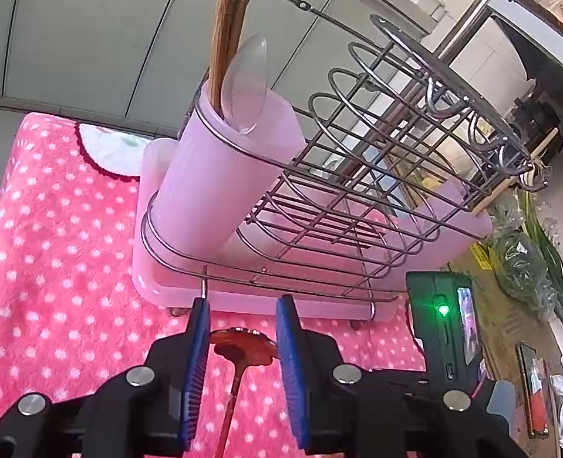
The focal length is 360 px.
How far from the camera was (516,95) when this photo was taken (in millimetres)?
775

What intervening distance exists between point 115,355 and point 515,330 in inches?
23.52

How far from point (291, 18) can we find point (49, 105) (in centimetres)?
74.6

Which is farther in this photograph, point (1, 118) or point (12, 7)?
point (1, 118)

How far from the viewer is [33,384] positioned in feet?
0.57

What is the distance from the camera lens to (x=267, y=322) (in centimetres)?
31.1

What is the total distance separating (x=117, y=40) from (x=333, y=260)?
0.83m

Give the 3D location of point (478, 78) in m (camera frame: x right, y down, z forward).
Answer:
(0.583, -0.425, 0.875)

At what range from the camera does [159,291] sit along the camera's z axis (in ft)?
0.79

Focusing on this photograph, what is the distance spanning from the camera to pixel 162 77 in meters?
0.92

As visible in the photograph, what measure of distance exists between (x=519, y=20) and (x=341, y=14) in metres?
0.60

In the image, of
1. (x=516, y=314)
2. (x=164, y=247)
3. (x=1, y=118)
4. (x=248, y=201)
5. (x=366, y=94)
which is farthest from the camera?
(x=366, y=94)

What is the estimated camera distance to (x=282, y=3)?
32.88 inches

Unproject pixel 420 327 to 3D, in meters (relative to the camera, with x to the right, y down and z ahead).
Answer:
(0.082, 0.057, 0.197)

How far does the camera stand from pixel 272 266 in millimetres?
302

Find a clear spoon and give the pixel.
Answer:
[248,83]

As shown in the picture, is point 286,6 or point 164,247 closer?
point 164,247

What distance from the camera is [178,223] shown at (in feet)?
0.71

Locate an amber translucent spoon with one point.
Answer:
[233, 383]
